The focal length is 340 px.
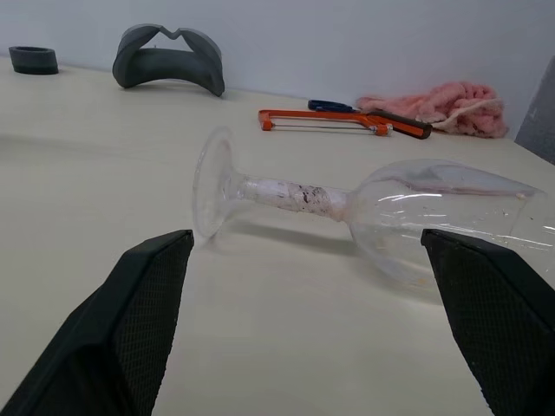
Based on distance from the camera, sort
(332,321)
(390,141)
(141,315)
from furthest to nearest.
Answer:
(390,141) > (332,321) > (141,315)

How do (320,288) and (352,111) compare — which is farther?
(352,111)

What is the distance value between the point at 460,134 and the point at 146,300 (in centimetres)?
63.8

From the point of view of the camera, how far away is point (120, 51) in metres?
0.51

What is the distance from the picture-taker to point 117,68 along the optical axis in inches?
20.59

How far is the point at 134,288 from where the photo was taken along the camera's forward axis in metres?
0.07

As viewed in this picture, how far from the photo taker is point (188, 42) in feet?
1.79

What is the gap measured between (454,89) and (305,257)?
0.49 meters

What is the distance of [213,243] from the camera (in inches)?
8.65

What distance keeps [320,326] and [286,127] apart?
1.178 ft

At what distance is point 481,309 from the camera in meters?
0.07

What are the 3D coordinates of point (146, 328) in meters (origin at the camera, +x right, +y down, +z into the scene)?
(-0.025, 0.024, 0.068)

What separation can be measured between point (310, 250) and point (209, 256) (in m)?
0.07

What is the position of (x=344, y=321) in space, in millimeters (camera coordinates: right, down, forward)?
(38, 60, 177)

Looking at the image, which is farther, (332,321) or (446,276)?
(332,321)

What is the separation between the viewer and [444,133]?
566 millimetres

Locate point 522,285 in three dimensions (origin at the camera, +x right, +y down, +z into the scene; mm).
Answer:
(49, 15, 66)

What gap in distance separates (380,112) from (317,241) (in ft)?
1.29

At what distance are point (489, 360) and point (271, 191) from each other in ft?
0.51

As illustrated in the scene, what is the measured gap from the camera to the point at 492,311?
2.77 inches

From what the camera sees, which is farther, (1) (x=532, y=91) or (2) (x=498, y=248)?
(1) (x=532, y=91)

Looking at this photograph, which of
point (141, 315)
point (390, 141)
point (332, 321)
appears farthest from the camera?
point (390, 141)

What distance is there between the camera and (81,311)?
0.06 m
